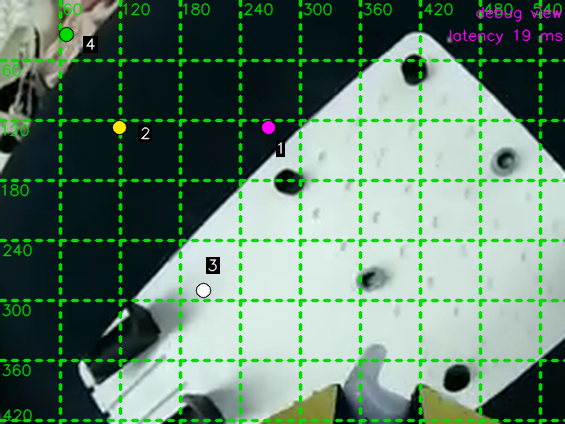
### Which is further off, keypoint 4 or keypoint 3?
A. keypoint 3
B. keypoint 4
B

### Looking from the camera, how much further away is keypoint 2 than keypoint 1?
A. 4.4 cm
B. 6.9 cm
A

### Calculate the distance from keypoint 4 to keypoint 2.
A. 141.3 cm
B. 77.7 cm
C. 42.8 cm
C

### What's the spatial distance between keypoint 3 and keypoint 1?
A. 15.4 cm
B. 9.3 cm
B

